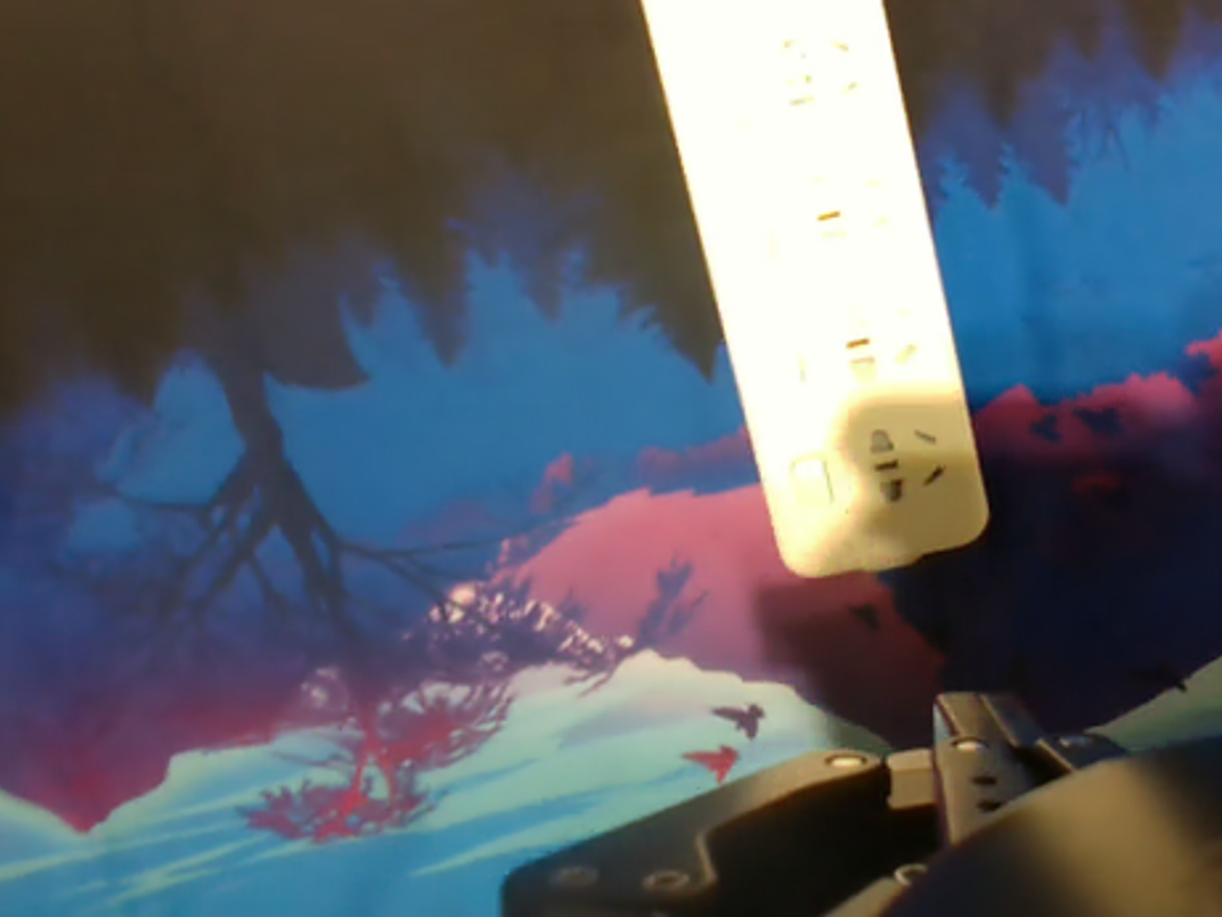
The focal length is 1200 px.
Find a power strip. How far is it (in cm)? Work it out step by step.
Location: (772, 43)
Edges: (710, 279), (929, 224)
Span in the image = √((929 - 710)² + (279 - 224)²) = 226 px
Real span ≈ 7.2 cm
Depth = focal length × real span / span in the image = 1200 × 7.2 / 226 = 38.2 cm
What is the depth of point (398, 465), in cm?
42.5
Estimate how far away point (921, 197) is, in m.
0.377
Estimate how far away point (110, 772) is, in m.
0.449
